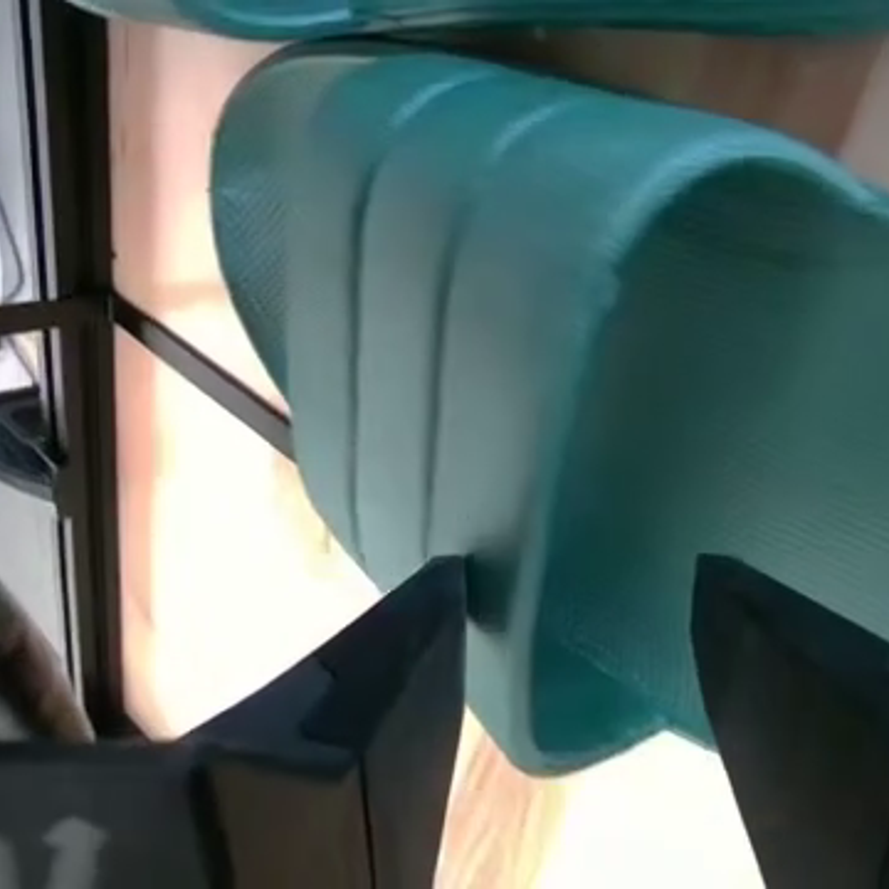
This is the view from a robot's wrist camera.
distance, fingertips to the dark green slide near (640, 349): 40 mm
